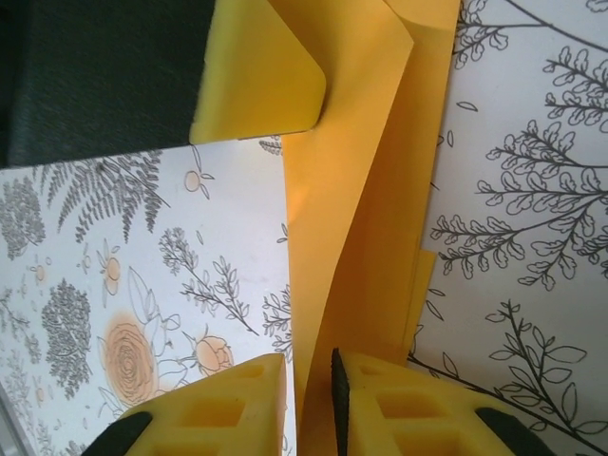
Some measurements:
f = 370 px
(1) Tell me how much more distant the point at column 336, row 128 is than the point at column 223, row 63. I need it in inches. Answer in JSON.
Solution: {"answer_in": 1.1}
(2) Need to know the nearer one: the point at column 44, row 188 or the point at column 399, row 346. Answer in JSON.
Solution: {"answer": "point at column 399, row 346"}
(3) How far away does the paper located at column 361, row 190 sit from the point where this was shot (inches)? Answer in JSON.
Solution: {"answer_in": 3.7}
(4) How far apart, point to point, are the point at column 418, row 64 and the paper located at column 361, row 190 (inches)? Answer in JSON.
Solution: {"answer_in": 1.3}
